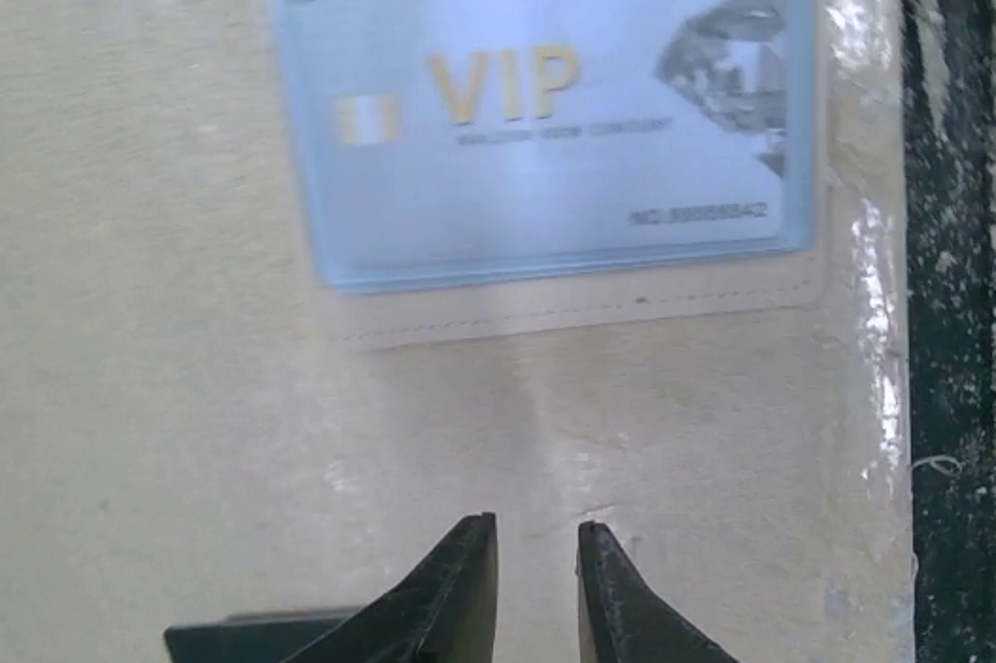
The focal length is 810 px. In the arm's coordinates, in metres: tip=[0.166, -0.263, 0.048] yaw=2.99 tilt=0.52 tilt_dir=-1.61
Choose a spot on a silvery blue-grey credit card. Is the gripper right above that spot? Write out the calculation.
Silvery blue-grey credit card: pixel (550, 123)
Where the gripper would land: (551, 460)
Gap right in the image ~ 0.000 m
Gap up in the image ~ 0.072 m
Image right, in the arm's axes = (cos(yaw), sin(yaw)) = (cos(2.99), sin(2.99)) = (-0.989, 0.151)
Image up, in the arm's axes = (-sin(yaw), cos(yaw)) = (-0.151, -0.989)
Move = gap right * image right + gap up * image up = 0.000 * (-0.989, 0.151) + 0.072 * (-0.151, -0.989) = (-0.011, -0.071) m
New position = tip + move = (0.166, -0.263) + (-0.011, -0.071) = (0.155, -0.334) m
Distance to move = sqrt((-0.011)**2 + (-0.071)**2) = 0.072 m
Lined up (within 0.02 m)? 0.072 >= 0.02, so no
